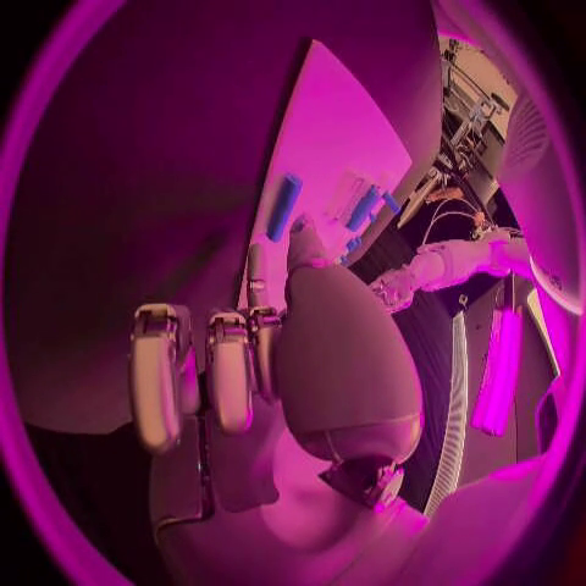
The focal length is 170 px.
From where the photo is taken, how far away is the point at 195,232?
0.105 m

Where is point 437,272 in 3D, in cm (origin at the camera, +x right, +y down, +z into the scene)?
(41.3, -4.3, 34.9)

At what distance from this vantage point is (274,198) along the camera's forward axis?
12.7 cm

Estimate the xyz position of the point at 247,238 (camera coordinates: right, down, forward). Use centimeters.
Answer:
(-4.0, -4.0, 15.0)

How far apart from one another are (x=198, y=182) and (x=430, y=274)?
1.722ft

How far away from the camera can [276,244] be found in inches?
7.02

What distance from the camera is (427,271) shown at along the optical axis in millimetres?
362

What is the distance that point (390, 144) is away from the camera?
0.563 feet

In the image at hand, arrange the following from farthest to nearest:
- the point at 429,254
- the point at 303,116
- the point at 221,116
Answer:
the point at 429,254 → the point at 303,116 → the point at 221,116

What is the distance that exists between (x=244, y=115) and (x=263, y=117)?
1.3cm

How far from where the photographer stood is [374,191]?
0.185m

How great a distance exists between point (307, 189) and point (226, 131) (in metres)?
0.092

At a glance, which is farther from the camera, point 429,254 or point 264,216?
point 429,254

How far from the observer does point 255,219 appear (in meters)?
0.136

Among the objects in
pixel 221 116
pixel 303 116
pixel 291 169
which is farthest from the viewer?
pixel 291 169

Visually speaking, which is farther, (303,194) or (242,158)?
(303,194)

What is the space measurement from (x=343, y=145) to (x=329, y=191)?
46mm

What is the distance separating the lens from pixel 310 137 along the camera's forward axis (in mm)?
103

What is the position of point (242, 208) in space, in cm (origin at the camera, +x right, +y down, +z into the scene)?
(-3.7, -5.3, 12.0)

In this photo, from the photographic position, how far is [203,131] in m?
0.062

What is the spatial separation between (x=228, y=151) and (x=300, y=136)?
0.053 metres

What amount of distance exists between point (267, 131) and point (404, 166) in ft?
1.140

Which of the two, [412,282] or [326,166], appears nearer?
[326,166]
